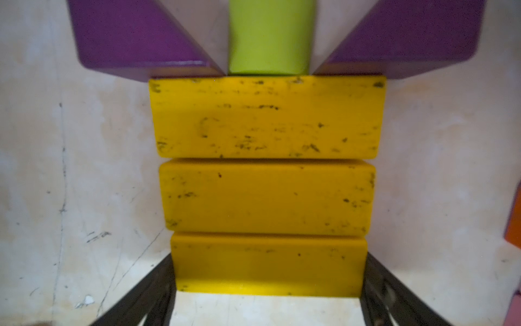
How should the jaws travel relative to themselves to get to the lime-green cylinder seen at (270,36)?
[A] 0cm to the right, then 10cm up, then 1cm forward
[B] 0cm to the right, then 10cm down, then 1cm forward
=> [A]
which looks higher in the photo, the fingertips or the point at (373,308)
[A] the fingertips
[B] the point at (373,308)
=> [A]
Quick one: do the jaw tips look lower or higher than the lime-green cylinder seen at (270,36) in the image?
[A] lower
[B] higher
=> [A]
